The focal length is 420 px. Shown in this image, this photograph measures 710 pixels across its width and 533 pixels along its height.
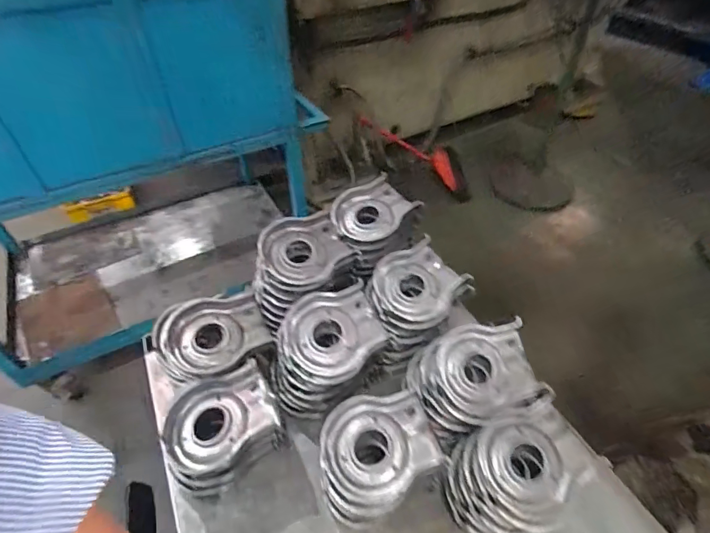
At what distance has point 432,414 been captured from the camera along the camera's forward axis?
0.517 meters

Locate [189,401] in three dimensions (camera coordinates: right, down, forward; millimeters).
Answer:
(-194, 158, 488)

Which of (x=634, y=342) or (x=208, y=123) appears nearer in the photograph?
(x=208, y=123)

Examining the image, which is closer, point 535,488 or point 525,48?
point 535,488

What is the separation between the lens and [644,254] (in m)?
1.854

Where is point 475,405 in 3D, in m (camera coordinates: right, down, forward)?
(0.141, 0.163, 0.489)

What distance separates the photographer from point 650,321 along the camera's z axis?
172.6 centimetres

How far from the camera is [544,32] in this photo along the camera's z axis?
86.17 inches

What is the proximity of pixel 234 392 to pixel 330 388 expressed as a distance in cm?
11.6

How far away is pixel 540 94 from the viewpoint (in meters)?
2.460

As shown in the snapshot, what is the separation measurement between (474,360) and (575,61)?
7.999ft

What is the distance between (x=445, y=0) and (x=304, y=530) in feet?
6.756

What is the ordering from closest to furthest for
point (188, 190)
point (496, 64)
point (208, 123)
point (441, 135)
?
point (208, 123), point (188, 190), point (496, 64), point (441, 135)

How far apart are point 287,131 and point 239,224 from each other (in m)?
0.640

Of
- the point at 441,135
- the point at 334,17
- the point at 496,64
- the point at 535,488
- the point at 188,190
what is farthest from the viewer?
the point at 441,135

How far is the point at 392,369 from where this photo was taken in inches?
25.24

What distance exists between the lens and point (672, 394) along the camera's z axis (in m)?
1.461

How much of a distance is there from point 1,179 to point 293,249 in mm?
810

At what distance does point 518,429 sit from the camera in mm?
461

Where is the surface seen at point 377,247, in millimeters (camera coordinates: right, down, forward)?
(33, -28, 612)

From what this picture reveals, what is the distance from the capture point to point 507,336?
0.519m

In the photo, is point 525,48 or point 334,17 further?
point 525,48

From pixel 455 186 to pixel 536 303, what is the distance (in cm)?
68.8
